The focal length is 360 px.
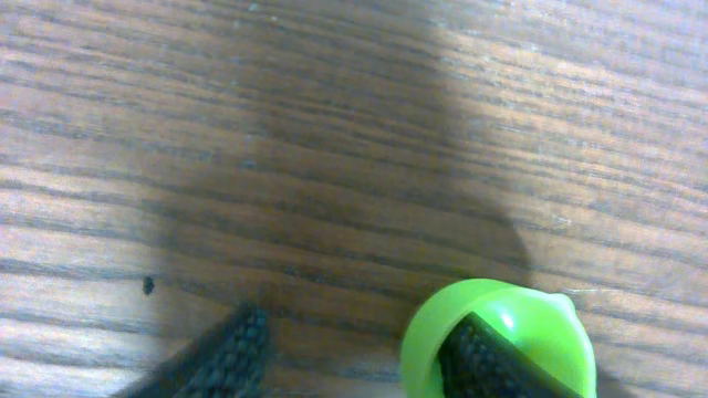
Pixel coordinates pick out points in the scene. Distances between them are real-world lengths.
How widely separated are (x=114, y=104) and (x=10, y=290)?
0.06 meters

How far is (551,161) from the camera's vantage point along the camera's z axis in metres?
0.11

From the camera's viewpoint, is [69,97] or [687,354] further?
[687,354]

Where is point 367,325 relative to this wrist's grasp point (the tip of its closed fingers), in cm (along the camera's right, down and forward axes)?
(0.4, 0.3, 0.8)

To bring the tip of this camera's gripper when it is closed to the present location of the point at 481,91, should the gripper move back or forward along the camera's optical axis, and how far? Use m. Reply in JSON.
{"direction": "forward", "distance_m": 0.017}

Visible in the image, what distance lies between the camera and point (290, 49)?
0.345ft

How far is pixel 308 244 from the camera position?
4.03 inches

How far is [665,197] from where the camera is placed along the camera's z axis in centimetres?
11.9

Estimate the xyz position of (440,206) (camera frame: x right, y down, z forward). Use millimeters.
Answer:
(25, 2, 108)

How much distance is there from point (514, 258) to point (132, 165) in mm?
114

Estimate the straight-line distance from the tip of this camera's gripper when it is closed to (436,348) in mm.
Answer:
23

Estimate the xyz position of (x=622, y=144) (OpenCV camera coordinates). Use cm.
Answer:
(8.8, -1.8, 11.8)

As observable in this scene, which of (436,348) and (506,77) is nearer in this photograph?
(436,348)

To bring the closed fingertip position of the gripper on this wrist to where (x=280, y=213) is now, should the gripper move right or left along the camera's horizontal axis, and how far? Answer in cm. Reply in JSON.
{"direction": "left", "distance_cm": 2.1}

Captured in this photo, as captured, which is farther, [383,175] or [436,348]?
[383,175]

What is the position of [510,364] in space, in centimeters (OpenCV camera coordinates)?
(3.2, 3.4, 7.4)

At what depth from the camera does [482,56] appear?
0.372 feet

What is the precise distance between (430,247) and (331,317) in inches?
1.40

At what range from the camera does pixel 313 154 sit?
0.342 ft

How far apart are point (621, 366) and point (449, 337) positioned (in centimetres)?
6.9

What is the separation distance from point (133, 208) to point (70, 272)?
23 millimetres

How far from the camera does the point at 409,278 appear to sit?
0.11m

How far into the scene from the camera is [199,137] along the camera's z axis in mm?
100

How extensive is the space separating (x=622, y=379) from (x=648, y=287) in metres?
0.03

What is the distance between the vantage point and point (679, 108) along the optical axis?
12.2 centimetres
